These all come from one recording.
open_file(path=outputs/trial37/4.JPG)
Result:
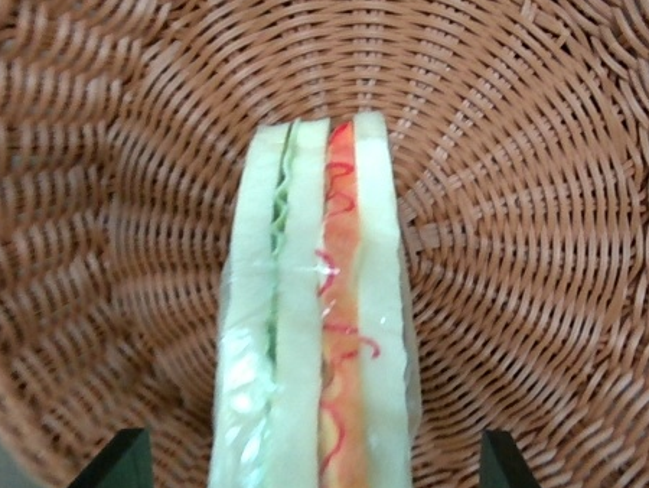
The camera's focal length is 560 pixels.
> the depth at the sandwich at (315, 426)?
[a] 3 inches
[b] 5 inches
b
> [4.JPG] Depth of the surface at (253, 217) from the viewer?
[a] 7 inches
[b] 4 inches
a
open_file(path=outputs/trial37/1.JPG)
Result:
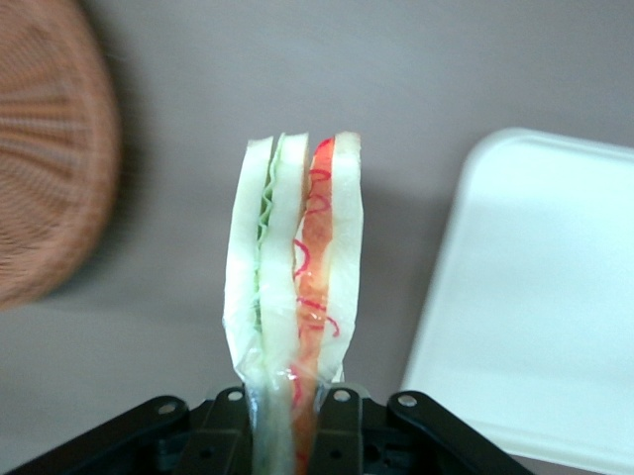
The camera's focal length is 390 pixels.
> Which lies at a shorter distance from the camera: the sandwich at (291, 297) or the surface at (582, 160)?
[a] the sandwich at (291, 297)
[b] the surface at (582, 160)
a
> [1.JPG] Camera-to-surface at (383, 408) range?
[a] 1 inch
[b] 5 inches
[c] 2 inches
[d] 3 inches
b
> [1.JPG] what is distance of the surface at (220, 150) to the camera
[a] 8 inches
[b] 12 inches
b
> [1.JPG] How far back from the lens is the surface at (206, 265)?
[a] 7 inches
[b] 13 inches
b
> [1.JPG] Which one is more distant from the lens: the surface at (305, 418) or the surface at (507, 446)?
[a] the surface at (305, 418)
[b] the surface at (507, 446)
b
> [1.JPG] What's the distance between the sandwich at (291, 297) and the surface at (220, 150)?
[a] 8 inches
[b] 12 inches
a
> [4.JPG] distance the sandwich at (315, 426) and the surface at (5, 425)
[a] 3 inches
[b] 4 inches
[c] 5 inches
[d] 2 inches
c
